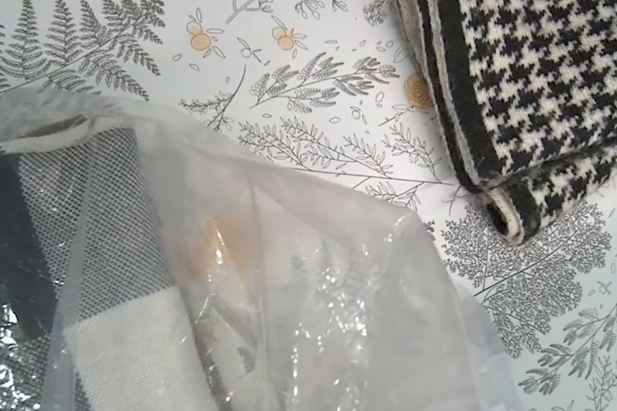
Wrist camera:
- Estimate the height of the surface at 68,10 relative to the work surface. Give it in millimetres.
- Its height is 0 millimetres.
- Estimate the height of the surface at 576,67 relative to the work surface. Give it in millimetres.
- Its height is 46 millimetres.
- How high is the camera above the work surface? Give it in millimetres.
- It's 315 millimetres up.
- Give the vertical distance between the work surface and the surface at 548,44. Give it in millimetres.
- Its height is 43 millimetres.
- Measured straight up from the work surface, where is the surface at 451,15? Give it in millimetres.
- Its height is 51 millimetres.
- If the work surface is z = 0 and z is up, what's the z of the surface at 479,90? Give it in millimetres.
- Its height is 42 millimetres.
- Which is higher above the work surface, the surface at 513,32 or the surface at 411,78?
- The surface at 513,32 is higher.
